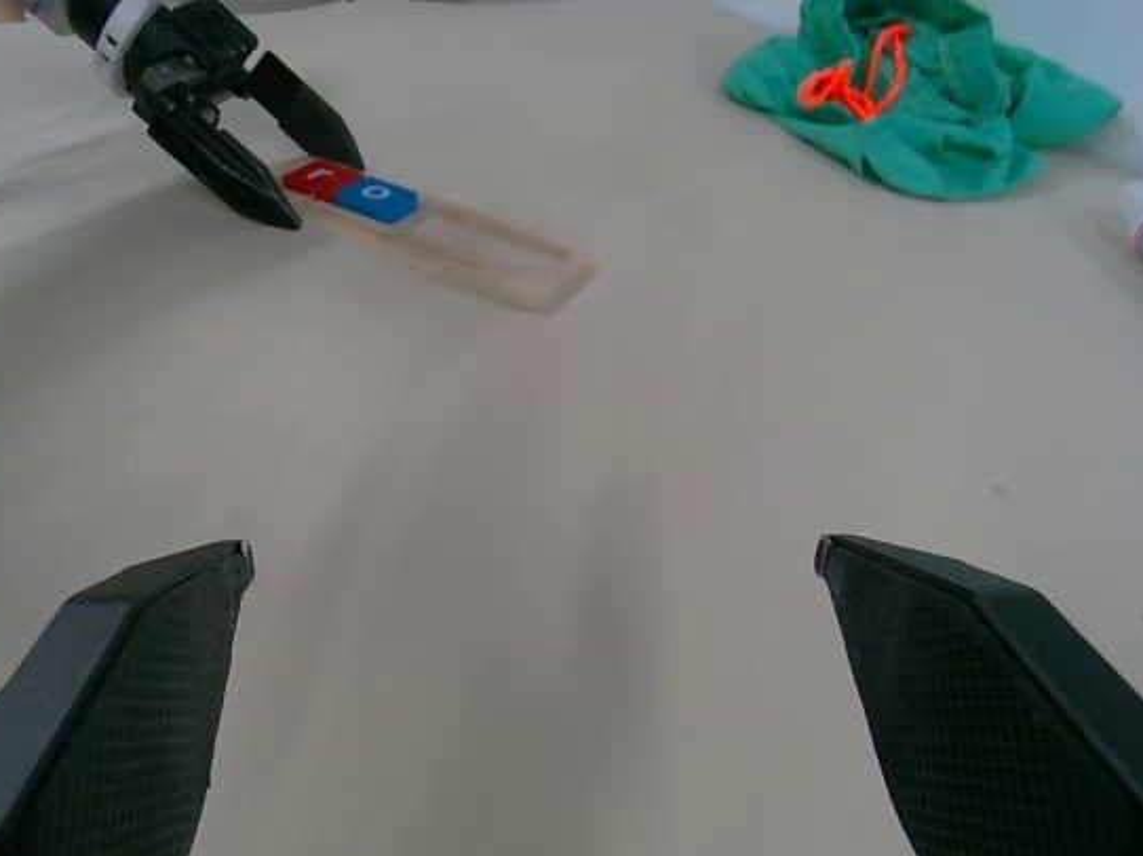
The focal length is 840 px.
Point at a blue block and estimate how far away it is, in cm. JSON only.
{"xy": [386, 201], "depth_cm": 39.5}
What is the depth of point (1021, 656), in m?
0.066
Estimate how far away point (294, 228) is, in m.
0.380
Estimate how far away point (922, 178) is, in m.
0.510
